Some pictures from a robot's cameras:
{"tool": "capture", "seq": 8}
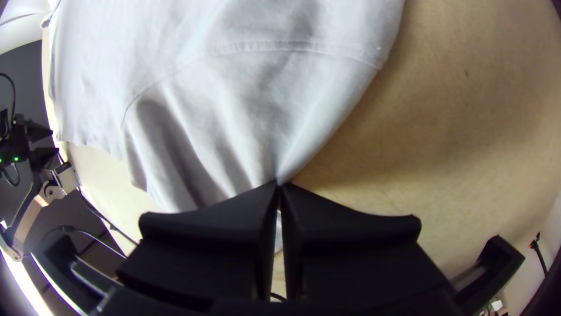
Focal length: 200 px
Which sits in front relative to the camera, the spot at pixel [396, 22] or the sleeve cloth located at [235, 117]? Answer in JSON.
{"answer": "spot at pixel [396, 22]"}
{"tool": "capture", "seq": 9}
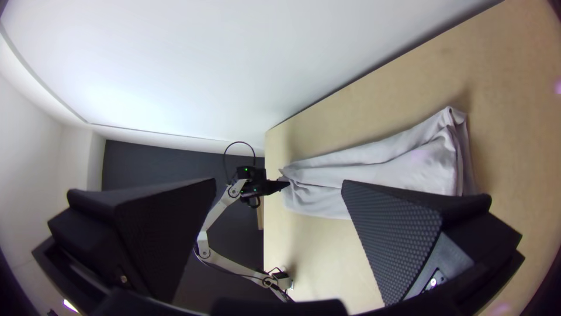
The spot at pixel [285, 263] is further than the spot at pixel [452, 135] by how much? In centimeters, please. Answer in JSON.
{"answer_cm": 45.2}
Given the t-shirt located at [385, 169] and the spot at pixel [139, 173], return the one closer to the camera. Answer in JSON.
{"answer": "t-shirt located at [385, 169]"}
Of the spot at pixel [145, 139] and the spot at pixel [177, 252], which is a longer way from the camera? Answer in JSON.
{"answer": "spot at pixel [145, 139]"}
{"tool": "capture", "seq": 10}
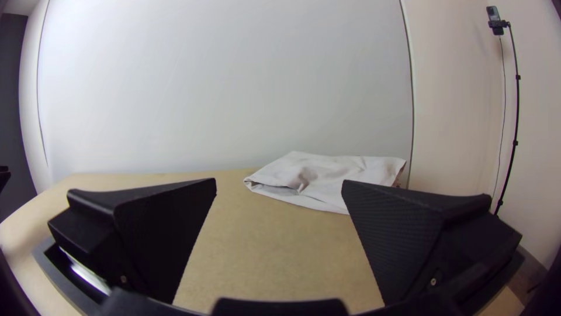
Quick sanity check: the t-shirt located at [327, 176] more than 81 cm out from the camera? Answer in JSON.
{"answer": false}
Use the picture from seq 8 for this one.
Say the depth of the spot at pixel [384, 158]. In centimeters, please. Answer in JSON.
{"answer_cm": 9.3}
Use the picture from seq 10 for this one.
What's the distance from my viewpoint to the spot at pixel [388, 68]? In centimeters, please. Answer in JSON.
{"answer_cm": 58.0}
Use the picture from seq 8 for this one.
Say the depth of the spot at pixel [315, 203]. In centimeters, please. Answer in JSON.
{"answer_cm": 6.6}
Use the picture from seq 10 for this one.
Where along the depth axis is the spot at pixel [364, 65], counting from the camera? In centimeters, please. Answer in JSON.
{"answer_cm": 57.2}
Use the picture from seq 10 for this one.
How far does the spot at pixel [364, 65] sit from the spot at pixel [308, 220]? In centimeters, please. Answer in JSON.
{"answer_cm": 50.0}
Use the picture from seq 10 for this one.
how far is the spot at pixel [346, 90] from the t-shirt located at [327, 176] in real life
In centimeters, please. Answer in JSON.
{"answer_cm": 30.4}
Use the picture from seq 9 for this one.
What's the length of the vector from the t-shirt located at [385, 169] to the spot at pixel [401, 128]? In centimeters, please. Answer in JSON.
{"answer_cm": 9.3}
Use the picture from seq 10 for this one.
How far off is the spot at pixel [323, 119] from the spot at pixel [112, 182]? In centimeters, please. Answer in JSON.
{"answer_cm": 72.4}
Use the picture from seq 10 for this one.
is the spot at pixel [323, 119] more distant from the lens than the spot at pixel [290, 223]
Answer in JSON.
{"answer": true}
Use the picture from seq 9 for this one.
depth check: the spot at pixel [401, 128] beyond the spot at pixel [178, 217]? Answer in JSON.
{"answer": true}
